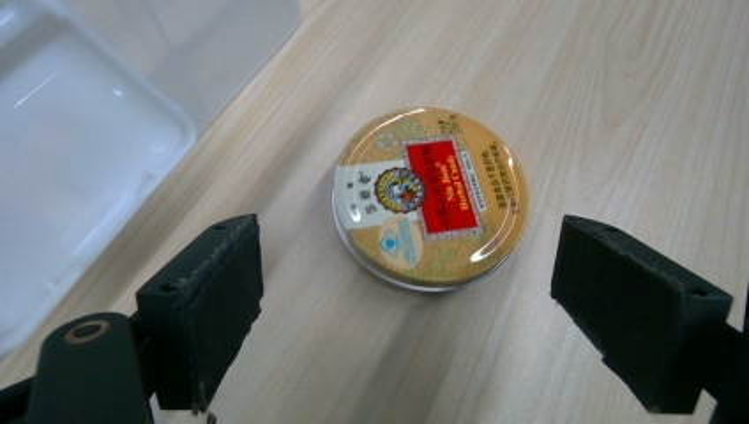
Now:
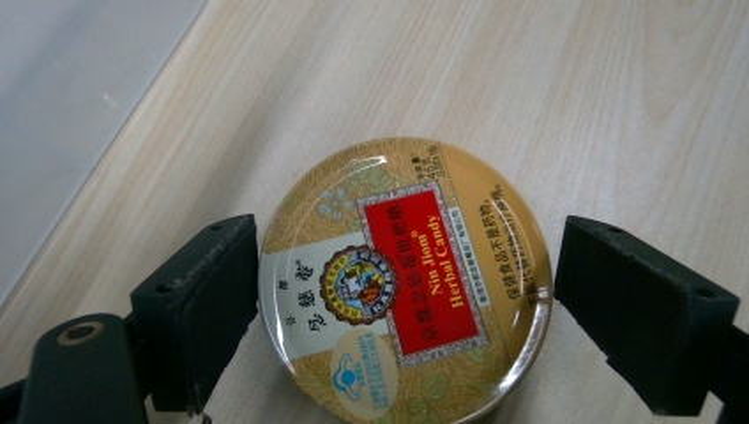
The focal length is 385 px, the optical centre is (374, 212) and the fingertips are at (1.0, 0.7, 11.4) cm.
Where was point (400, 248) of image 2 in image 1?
[428, 171]
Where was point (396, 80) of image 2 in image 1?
[427, 86]
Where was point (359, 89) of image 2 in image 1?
[401, 89]
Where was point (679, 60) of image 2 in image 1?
[627, 92]
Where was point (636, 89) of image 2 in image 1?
[597, 107]
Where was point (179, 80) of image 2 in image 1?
[274, 73]
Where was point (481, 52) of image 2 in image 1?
[487, 74]
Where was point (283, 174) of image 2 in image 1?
[345, 135]
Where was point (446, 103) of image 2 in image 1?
[461, 104]
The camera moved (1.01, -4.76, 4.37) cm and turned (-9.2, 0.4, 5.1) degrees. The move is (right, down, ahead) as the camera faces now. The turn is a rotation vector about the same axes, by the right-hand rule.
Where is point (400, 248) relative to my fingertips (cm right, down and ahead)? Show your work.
In image 1: (428, 171)
Lens distortion: small
Without the rotation = (428, 171) rotated by (9.2, -0.4, -5.1) degrees = (420, 102)
Shift in y = 102 - 248 = -146 px
Pixels from centre = 102 - 212 = -110 px
Depth = (focal length * move down - pixels from centre * move ahead) / shift = (385 * (-4.76) - (-110) * 4.37) / (-146) = (-1832.6 - (-480.7)) / (-146) = -1351.9 / (-146) = 9.3 cm
Right of the camera = (x - centre x) * depth / focal length = (400 - 374) * 9.3 / 385 = 0.6 cm
Down from the camera = (y - centre y) * depth / focal length = (248 - 212) * 9.3 / 385 = 0.9 cm
Offset = (right, down, depth) - fingertips = (0.6, 0.9, 9.3) - (1.0, 0.7, 11.4) = (-0.4, 0.2, -2.1) cm
If I closed now, would that point be between the fingertips? yes
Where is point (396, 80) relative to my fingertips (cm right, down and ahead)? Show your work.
In image 1: (427, 86)
Lens distortion: small
Without the rotation = (427, 86) rotated by (9.2, -0.4, -5.1) degrees = (413, 9)
Shift in y = 9 - 80 = -71 px
Pixels from centre = 9 - 212 = -203 px
Depth = (focal length * move down - pixels from centre * move ahead) / shift = (385 * (-4.76) - (-203) * 4.37) / (-71) = (-1832.6 - (-887.11)) / (-71) = -945.49 / (-71) = 13.3 cm
Right of the camera = (x - centre x) * depth / focal length = (396 - 374) * 13.3 / 385 = 0.8 cm
Down from the camera = (y - centre y) * depth / focal length = (80 - 212) * 13.3 / 385 = -4.6 cm
Offset = (right, down, depth) - fingertips = (0.8, -4.6, 13.3) - (1.0, 0.7, 11.4) = (-0.2, -5.3, 1.9) cm
If I closed now, would that point be between the fingertips? no
